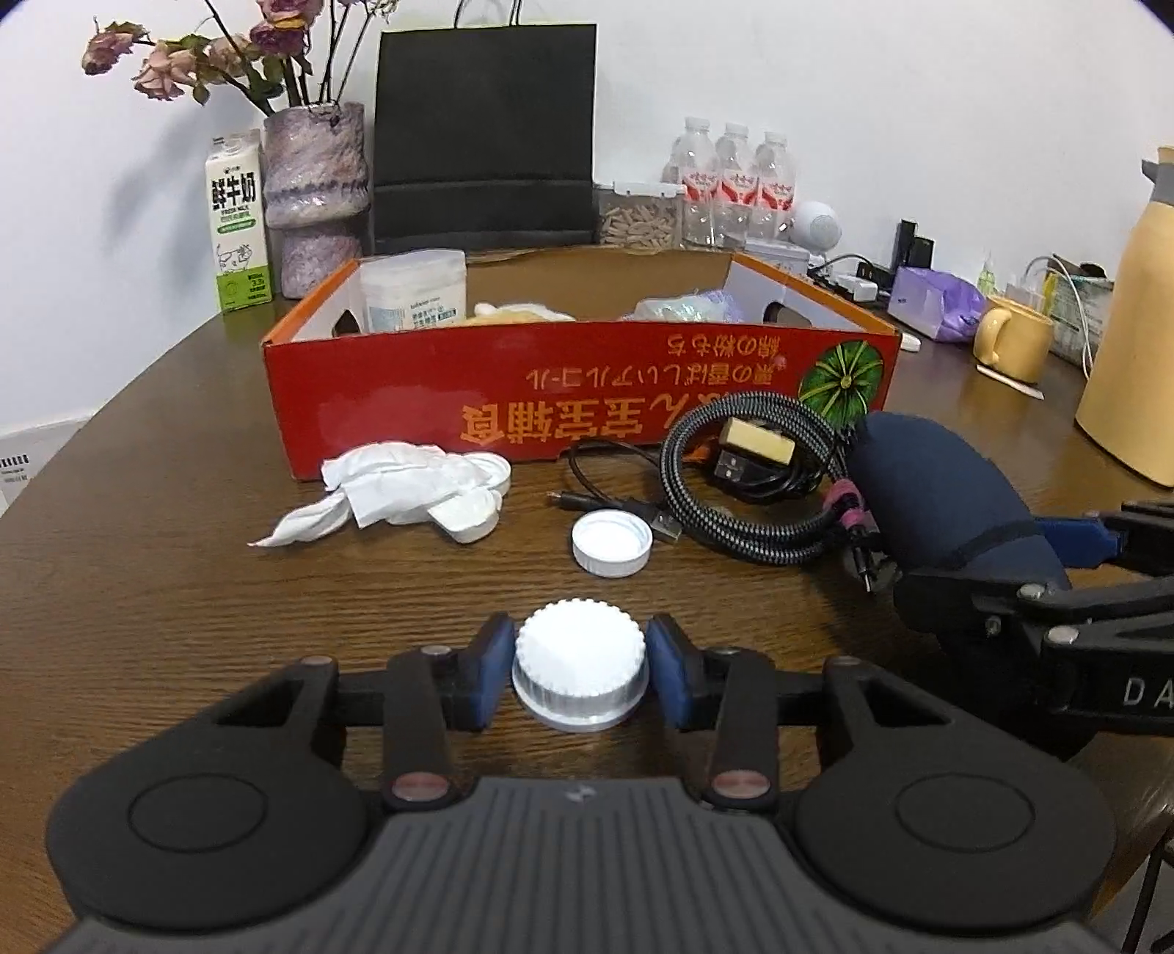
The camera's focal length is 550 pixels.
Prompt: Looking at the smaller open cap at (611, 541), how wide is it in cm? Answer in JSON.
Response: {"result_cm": 3.0}

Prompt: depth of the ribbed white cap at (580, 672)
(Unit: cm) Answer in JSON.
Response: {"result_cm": 14.1}

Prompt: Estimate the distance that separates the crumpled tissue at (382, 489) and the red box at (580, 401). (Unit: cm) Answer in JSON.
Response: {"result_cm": 9.7}

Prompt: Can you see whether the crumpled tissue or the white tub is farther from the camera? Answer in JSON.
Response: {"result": "white tub"}

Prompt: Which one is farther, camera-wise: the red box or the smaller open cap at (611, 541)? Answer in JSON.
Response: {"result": "red box"}

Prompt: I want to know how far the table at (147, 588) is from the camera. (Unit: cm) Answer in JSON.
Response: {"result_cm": 17.7}

